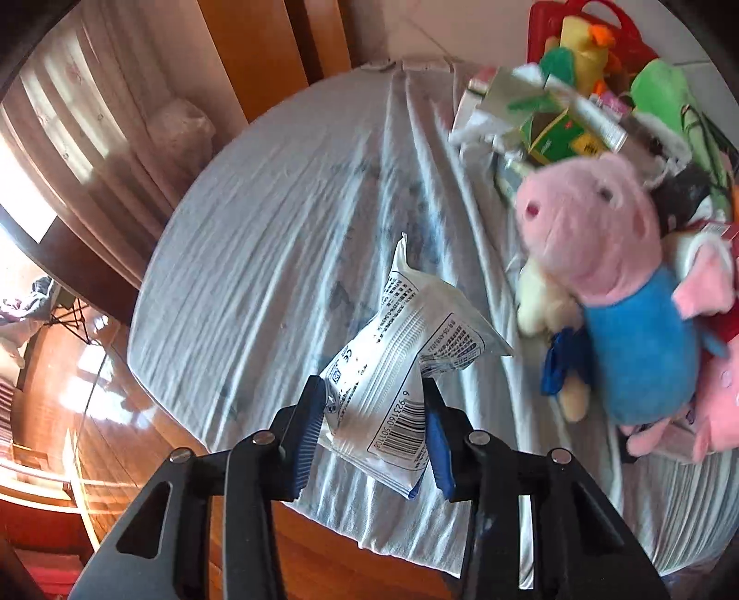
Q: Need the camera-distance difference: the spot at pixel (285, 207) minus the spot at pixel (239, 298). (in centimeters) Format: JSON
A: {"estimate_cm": 4.2}
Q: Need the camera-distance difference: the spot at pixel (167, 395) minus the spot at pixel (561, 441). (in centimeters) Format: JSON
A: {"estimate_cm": 5.7}
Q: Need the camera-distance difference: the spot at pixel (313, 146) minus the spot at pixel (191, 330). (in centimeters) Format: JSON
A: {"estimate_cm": 9.6}
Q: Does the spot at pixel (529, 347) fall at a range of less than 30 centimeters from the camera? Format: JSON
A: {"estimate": true}
